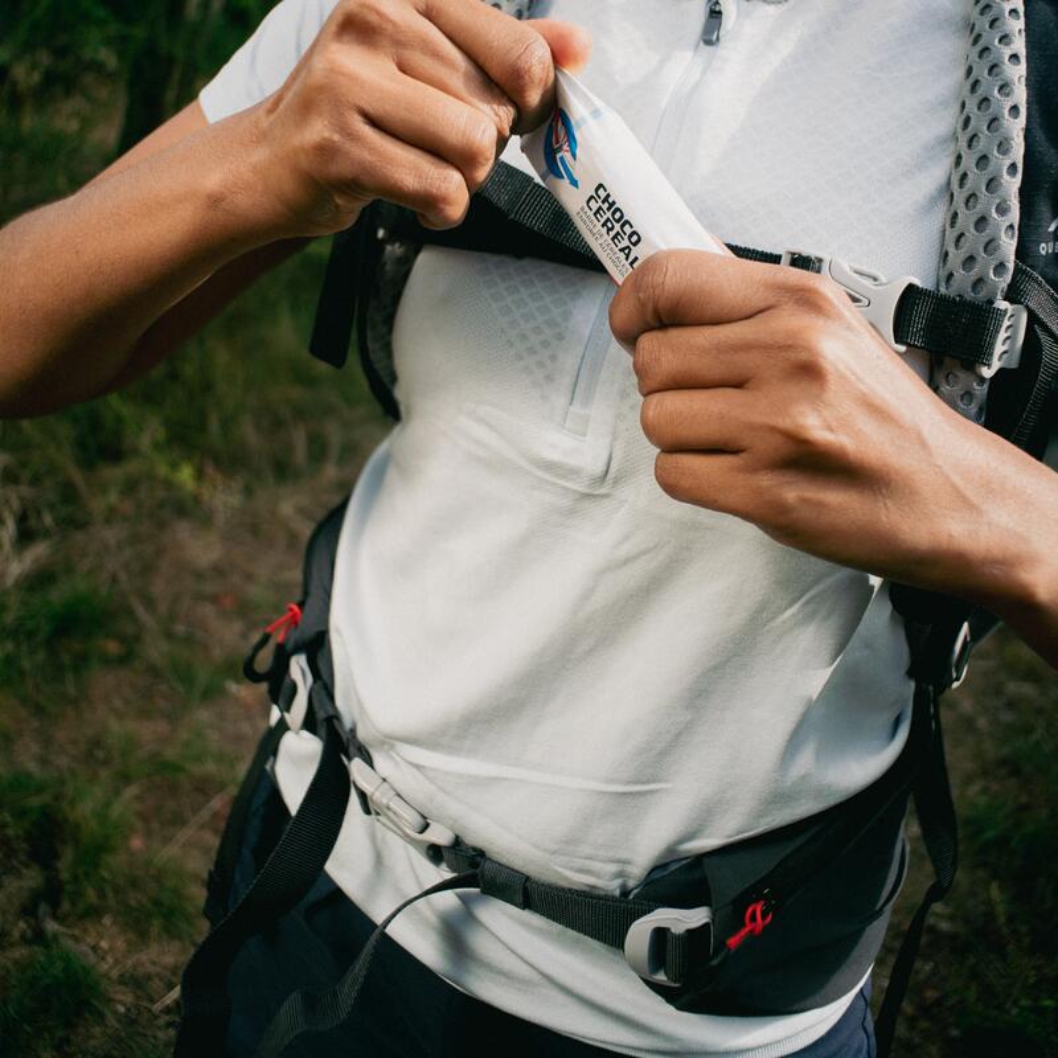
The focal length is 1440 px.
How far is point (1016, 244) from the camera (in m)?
0.473
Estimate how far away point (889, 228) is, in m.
0.492
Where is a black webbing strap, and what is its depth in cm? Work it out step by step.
Position in the image: (558, 237)
Opposite edges: (336, 247), (1003, 311)
Size in pixels = sqrt((1003 - 336)**2 + (311 - 247)**2) = 670 px
Real size ~ 24.2 cm
Distance = focal length * real size / size in pixels = 1440 * 24.2 / 670 = 52.0 cm
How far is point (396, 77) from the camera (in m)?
0.458
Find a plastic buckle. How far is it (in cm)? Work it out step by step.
Position in the image: (864, 291)
Opposite edges: (783, 250), (906, 347)
Size in pixels = sqrt((906 - 783)**2 + (347 - 250)**2) = 157 px
Real size ~ 5.1 cm
Distance = focal length * real size / size in pixels = 1440 * 5.1 / 157 = 46.8 cm
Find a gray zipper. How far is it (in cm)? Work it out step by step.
Position in the image: (590, 369)
Opposite edges: (574, 433), (611, 287)
Size in pixels = sqrt((611 - 574)**2 + (433 - 287)**2) = 151 px
Real size ~ 5.4 cm
Distance = focal length * real size / size in pixels = 1440 * 5.4 / 151 = 51.5 cm
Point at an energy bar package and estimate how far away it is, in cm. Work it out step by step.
Position in the image: (609, 184)
Opposite edges: (556, 76), (714, 253)
Size in pixels = sqrt((714 - 556)**2 + (253 - 76)**2) = 237 px
Real size ~ 7.9 cm
Distance = focal length * real size / size in pixels = 1440 * 7.9 / 237 = 48.0 cm
